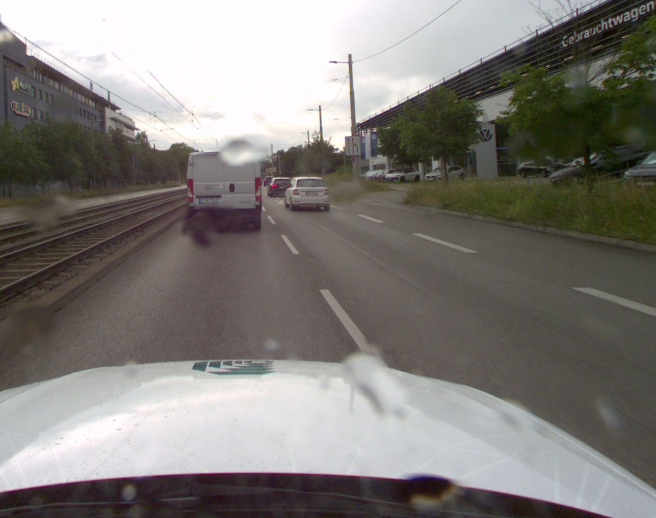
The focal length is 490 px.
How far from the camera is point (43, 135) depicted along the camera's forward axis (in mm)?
52117

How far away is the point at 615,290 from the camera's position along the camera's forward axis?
731 centimetres

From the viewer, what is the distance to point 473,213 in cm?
1778

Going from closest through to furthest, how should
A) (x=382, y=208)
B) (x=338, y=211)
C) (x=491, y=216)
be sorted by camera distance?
(x=491, y=216)
(x=338, y=211)
(x=382, y=208)

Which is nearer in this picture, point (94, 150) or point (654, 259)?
point (654, 259)

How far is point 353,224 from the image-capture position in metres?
15.1

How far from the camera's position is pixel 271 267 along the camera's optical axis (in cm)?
824

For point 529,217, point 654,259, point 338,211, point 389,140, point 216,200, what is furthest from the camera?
point 389,140

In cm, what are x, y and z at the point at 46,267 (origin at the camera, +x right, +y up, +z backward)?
(-514, -21, -835)

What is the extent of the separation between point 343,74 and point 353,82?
4.24 feet

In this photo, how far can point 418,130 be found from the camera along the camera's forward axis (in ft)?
74.6

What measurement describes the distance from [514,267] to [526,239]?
12.6ft

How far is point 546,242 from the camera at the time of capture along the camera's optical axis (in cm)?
1185

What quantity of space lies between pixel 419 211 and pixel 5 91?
221ft

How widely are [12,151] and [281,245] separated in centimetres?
4316

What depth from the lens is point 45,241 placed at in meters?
11.6

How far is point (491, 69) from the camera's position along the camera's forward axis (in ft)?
179

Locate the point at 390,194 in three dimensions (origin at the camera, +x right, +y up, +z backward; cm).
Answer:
(378, 427, -3341)

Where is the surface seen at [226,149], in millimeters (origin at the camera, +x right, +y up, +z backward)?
(-2590, 2697, -12017)

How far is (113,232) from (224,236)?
153 inches

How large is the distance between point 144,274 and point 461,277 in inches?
185

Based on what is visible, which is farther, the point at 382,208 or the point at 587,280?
the point at 382,208

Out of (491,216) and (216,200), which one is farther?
(491,216)
